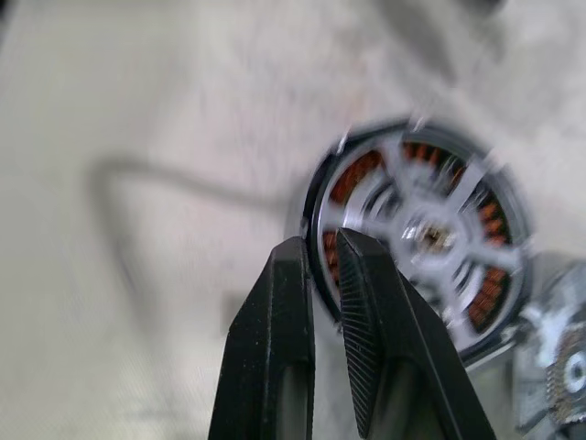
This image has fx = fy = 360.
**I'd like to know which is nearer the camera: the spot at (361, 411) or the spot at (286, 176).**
Of the two, the spot at (361, 411) and the spot at (286, 176), the one nearest the camera is the spot at (361, 411).

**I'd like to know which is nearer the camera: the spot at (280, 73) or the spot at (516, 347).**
Checking the spot at (280, 73) against the spot at (516, 347), the one with less depth is the spot at (516, 347).

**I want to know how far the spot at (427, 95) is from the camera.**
From the viewpoint of this photo, the spot at (427, 95) is 0.190 m away.

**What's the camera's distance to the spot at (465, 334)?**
From the viewpoint of this photo, the spot at (465, 334) is 0.133 m away.

